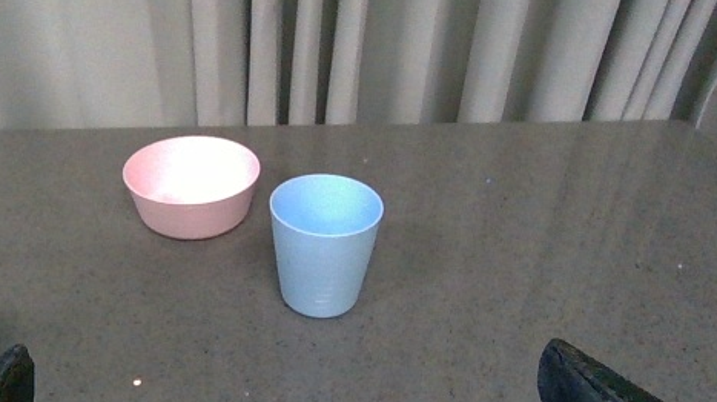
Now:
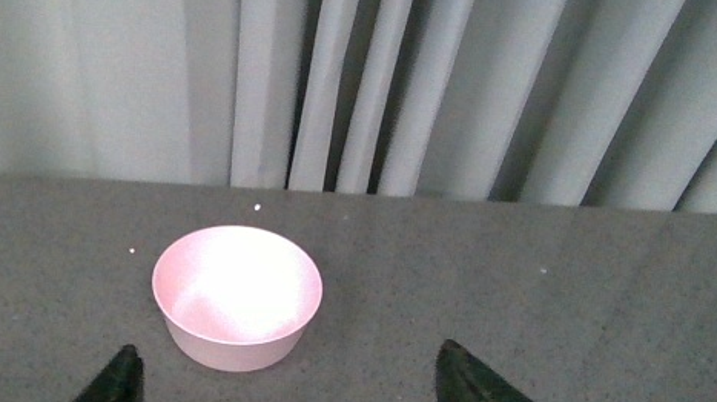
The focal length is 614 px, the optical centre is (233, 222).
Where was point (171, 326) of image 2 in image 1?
[138, 203]
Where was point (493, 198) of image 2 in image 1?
[424, 121]
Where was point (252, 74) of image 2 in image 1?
[203, 20]
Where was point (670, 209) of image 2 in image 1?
[579, 119]
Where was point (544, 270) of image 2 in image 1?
[462, 166]
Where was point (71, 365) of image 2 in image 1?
[61, 244]
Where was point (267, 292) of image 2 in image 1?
[222, 187]
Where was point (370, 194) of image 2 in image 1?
[317, 124]
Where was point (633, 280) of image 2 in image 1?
[538, 168]
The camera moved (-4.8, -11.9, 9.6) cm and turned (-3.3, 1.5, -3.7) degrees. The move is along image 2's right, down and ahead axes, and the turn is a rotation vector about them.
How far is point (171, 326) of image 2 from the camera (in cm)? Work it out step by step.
Same point in image 1: (138, 203)
Lens distortion: small
Without the rotation = (138, 203) rotated by (3.3, -1.5, 3.7) degrees = (124, 161)
Disparity in y = 161 − 326 = -165 px
Pixels from centre = 161 − 222 = -61 px
Depth = (focal length × move down − pixels from centre × move ahead) ÷ disparity = (614 × (-11.9) − (-61) × 9.6) ÷ (-165) = (-7306.6 − (-585.6)) ÷ (-165) = -6721 ÷ (-165) = 40.7 cm
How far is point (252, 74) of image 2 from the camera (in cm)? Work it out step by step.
Same point in image 1: (203, 20)
Lens distortion: small
Without the rotation = (203, 20) rotated by (3.3, -1.5, 3.7) degrees = (201, -22)
Disparity in y = -22 − 74 = -96 px
Pixels from centre = -22 − 222 = -244 px
Depth = (focal length × move down − pixels from centre × move ahead) ÷ disparity = (614 × (-11.9) − (-244) × 9.6) ÷ (-96) = (-7306.6 − (-2342.4)) ÷ (-96) = -4964.2 ÷ (-96) = 51.7 cm
